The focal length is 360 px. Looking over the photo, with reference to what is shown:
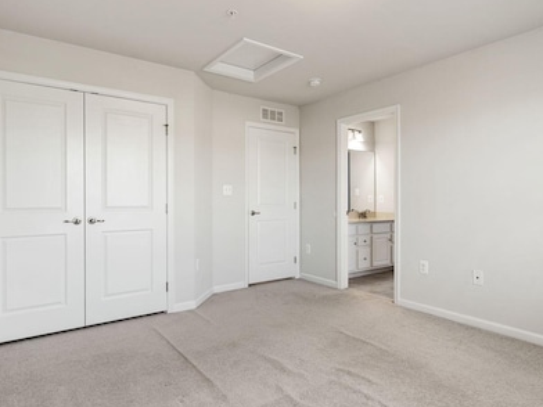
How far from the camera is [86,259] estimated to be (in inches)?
126

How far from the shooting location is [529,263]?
2776mm

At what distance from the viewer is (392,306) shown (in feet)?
12.2

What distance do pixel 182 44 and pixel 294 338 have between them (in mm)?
2640

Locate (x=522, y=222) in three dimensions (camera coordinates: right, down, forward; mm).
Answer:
(2028, 149, 2811)

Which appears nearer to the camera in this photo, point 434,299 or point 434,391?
point 434,391

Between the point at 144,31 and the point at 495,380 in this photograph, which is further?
the point at 144,31

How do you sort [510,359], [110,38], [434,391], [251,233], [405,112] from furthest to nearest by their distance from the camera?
1. [251,233]
2. [405,112]
3. [110,38]
4. [510,359]
5. [434,391]

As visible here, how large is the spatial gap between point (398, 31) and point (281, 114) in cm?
227

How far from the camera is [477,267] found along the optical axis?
311 centimetres

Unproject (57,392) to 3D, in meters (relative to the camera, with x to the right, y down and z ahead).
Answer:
(-1.25, 1.11, 2.16)

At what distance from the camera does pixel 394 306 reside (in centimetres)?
373

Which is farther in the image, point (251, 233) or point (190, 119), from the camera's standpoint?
point (251, 233)

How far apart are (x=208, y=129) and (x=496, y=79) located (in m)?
2.89

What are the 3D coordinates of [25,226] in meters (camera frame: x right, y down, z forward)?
(-1.97, 0.18, 2.94)

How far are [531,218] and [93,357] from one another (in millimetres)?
3480

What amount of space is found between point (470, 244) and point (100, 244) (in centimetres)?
332

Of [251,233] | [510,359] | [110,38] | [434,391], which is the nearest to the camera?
[434,391]

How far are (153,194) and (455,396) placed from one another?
2923 mm

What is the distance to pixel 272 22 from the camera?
2.68m

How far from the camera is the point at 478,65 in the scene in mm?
3069

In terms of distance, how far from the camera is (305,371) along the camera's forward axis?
2345 mm

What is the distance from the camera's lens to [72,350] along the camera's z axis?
2.75 metres
